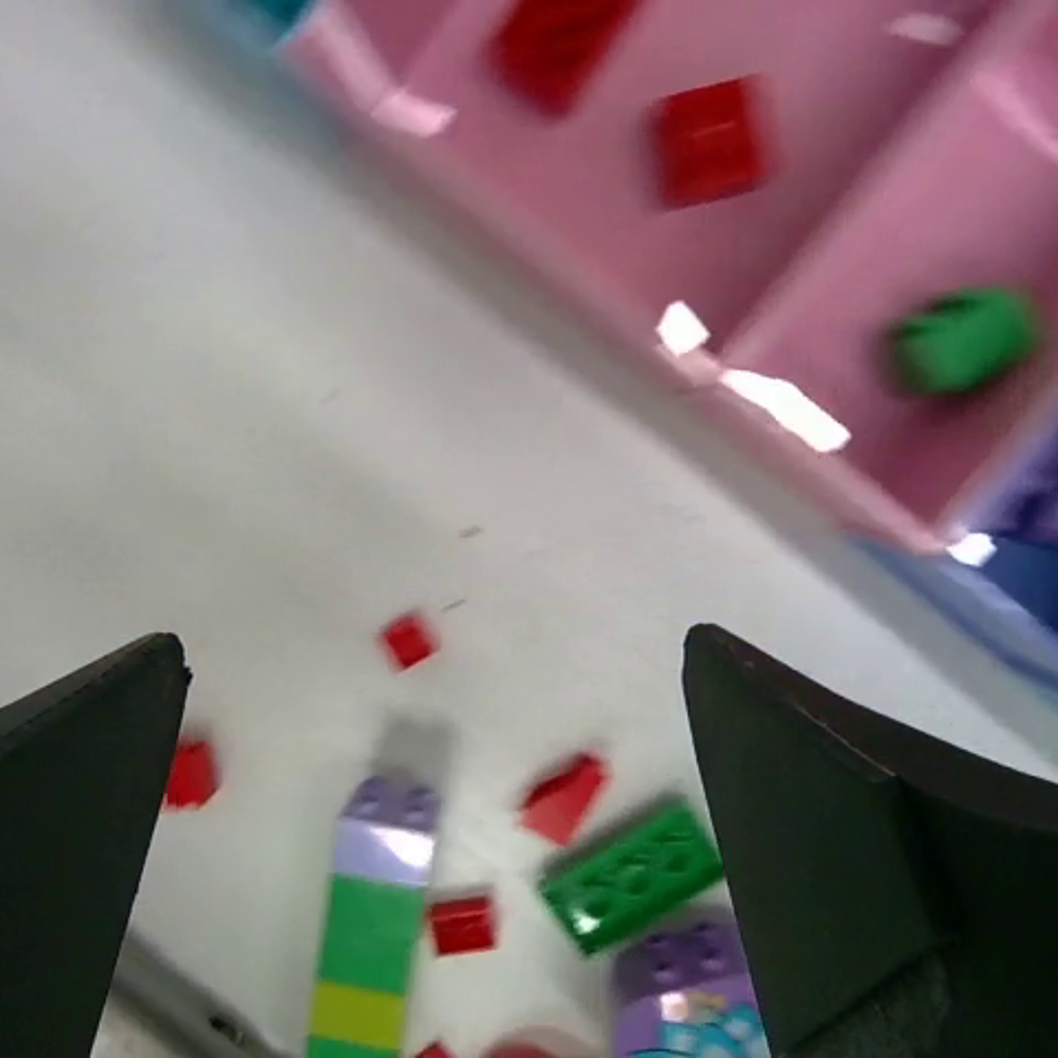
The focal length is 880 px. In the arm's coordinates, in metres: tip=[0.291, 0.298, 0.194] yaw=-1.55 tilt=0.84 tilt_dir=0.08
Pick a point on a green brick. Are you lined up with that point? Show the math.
Green brick: at (373, 915)
Going straight down, the gripper lands at: (485, 572)
Gap right in the picture ~ -0.036 m
Gap up in the picture ~ -0.109 m
Picture right, in the arm's axes = (cos(yaw), sin(yaw)) = (cos(-1.55), sin(-1.55)) = (0.021, -1.000)
Picture up, in the arm's axes = (-sin(yaw), cos(yaw)) = (1.000, 0.021)
Move = gap right * picture right + gap up * picture up = -0.036 * (0.021, -1.000) + (-0.109) * (1.000, 0.021) = (-0.110, 0.034) m
New position = tip + move = (0.291, 0.298) + (-0.110, 0.034) = (0.181, 0.332) m
Distance to move = sqrt((-0.110)**2 + 0.034**2) = 0.115 m
Lined up (within 0.02 m)? 0.115 >= 0.02, so no
